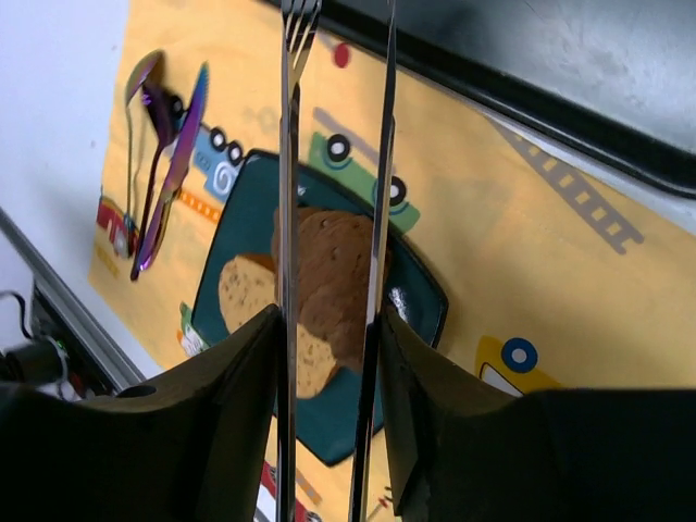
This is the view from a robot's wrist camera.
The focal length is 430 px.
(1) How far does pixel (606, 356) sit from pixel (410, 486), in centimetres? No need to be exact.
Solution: roughly 18 centimetres
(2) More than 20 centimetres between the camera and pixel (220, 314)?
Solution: yes
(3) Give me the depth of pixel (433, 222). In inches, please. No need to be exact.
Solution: roughly 10 inches
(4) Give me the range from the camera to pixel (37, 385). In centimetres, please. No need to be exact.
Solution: roughly 53 centimetres
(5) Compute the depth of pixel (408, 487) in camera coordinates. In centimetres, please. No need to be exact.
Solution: roughly 8 centimetres
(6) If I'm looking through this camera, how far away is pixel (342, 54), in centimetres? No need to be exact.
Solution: roughly 26 centimetres
